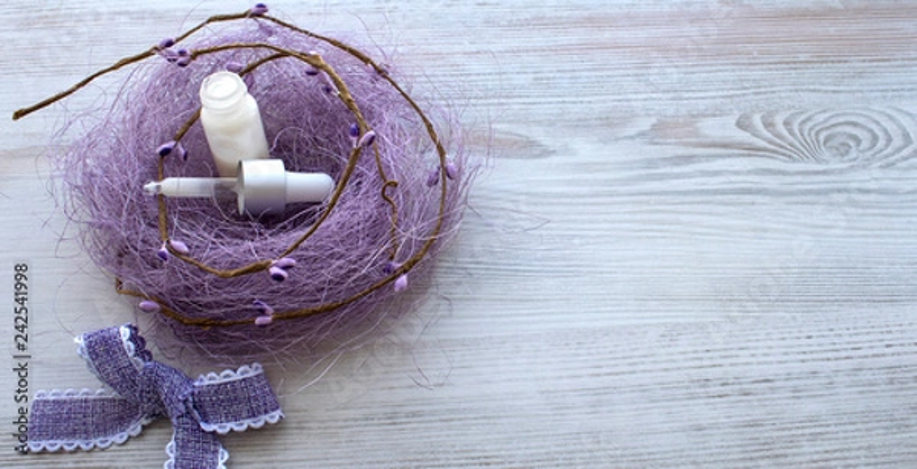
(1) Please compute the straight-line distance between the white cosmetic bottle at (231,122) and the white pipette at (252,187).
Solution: 3.1 cm
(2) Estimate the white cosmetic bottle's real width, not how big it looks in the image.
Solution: 2.7 cm
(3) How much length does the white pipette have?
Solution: 8.7 cm
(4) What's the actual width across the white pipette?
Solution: 2.6 cm
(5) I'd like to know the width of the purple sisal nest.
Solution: 18.8 cm
